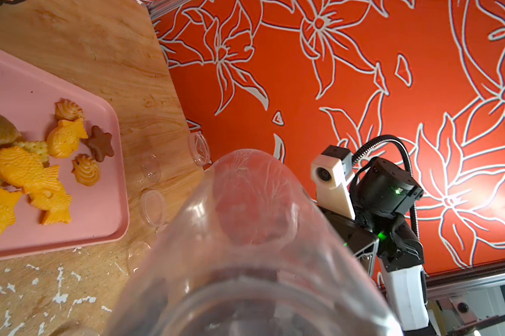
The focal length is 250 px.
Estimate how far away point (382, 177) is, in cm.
36.0
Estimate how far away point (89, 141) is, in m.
0.368
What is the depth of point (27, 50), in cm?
34.4
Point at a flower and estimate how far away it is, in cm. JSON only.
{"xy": [329, 45], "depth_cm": 72.9}
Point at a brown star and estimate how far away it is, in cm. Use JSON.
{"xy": [99, 140], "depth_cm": 38.5}
